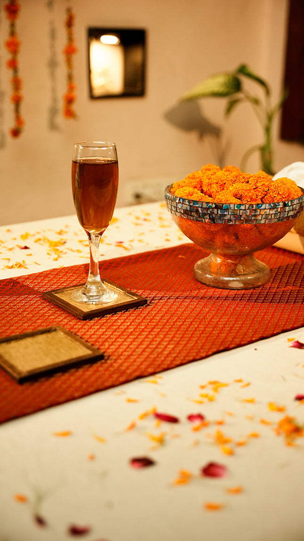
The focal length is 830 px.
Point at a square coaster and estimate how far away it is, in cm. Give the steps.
Position in the image: (94, 309)
Opposite edges: (43, 297), (147, 301)
Size in pixels = sqrt((147 - 43)^2 + (301 - 297)^2) = 104 px
Real size ≈ 11.8 cm
Distance = focal length * real size / size in pixels = 830 * 11.8 / 104 = 94.2 cm
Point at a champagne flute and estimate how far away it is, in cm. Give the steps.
Position in the image: (94, 207)
Opposite edges: (94, 141), (94, 303)
Size in pixels = 303 - 141 = 162 px
Real size ≈ 18.4 cm
Distance = focal length * real size / size in pixels = 830 * 18.4 / 162 = 94.3 cm
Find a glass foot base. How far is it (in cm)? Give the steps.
Position in the image: (231, 271)
Opposite edges: (194, 269), (269, 273)
Size in pixels = sqrt((269 - 194)^2 + (273 - 269)^2) = 75 px
Real size ≈ 9.3 cm
Distance = focal length * real size / size in pixels = 830 * 9.3 / 75 = 102.9 cm
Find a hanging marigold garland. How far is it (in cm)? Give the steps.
Position in the image: (69, 68)
Opposite edges: (68, 7), (69, 117)
Size in pixels = sqrt((69 - 68)^2 + (117 - 7)^2) = 110 px
Real size ≈ 30.1 cm
Distance = focal length * real size / size in pixels = 830 * 30.1 / 110 = 227.1 cm
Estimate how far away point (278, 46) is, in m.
2.634
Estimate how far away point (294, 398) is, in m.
0.782
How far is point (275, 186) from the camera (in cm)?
97.7
